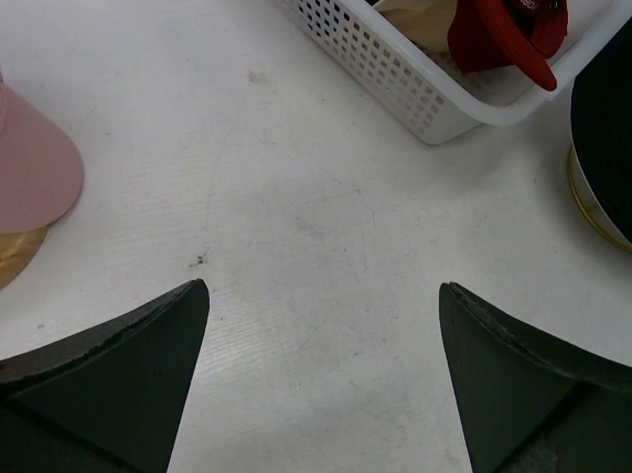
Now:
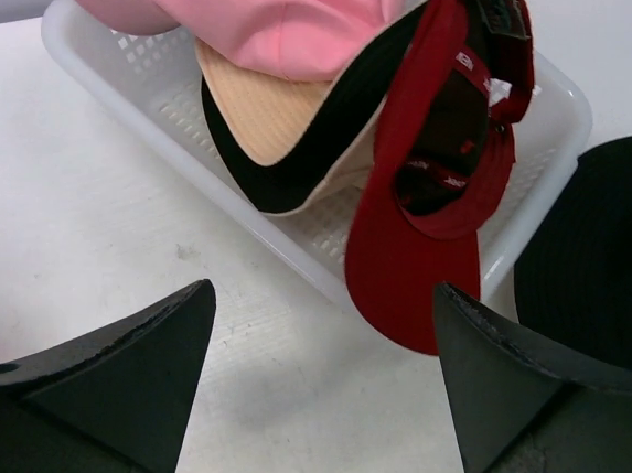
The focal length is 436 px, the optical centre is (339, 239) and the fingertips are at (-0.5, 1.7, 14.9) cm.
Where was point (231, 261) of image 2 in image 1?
[298, 91]
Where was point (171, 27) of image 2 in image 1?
out of view
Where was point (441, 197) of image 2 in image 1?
[516, 15]
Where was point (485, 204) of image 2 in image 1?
[551, 40]
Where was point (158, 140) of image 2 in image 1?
out of view
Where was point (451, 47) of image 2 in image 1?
out of view
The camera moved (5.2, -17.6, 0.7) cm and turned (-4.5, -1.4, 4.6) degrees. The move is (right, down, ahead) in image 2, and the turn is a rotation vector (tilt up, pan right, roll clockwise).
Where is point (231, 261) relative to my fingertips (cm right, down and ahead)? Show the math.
Match in image 1: (298, 91)
Lens distortion: small
Without the rotation = (298, 91) rotated by (4.5, 1.4, -4.6) degrees = (294, 56)
Disparity in y = 56 - 261 = -205 px
Pixels from centre = 56 - 239 = -183 px
Depth = (focal length * move down - pixels from centre * move ahead) / disparity = (436 * (-17.6) - (-183) * 0.7) / (-205) = (-7673.6 - (-128.1)) / (-205) = -7545.5 / (-205) = 36.8 cm
Right of the camera = (x - centre x) * depth / focal length = (231 - 339) * 36.8 / 436 = -9.1 cm
Down from the camera = (y - centre y) * depth / focal length = (261 - 239) * 36.8 / 436 = 1.9 cm
Offset = (right, down, depth) - fingertips = (-9.1, 1.9, 36.8) - (-0.5, 1.7, 14.9) = (-8.6, 0.2, 21.9) cm
Between the fingers? no
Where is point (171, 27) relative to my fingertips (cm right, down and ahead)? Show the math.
Match in image 1: out of view, so can't triangulate
Estimated depth ≈ 29.9 cm
Right of the camera ≈ -11.7 cm
Down from the camera ≈ -14.8 cm
Offset = (right, down, depth) - fingertips = (-11.7, -14.8, 29.9) - (-0.5, 1.7, 14.9) = (-11.2, -16.5, 15.0) cm
Between the fingers? no
